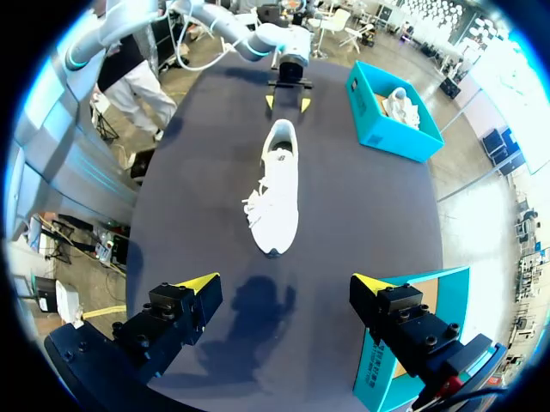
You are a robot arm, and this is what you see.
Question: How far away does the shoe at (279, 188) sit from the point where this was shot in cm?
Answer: About 35.3 cm from the camera.

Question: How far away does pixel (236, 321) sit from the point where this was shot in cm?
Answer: About 33.8 cm from the camera.

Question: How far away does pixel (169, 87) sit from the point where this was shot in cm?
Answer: About 155.0 cm from the camera.

